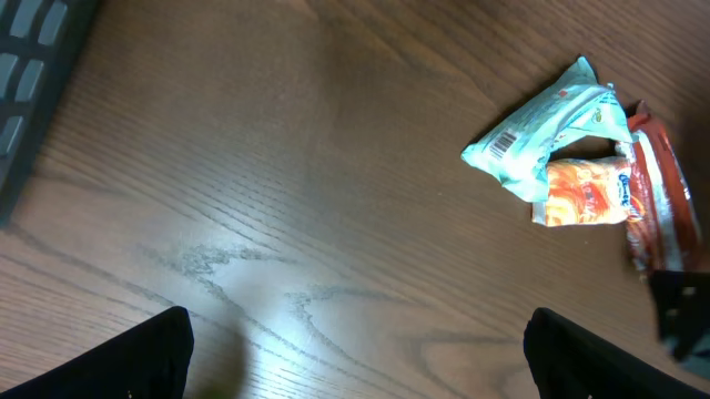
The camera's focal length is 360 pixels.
What horizontal-and-vertical displacement aligns the gripper with the green packet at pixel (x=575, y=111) in centimetres? A rough figure will do.
16 right, 2 up
Distance the end effector must still advance to draw even with the green packet in centimetres? A rough figure will do. Digits only.
19
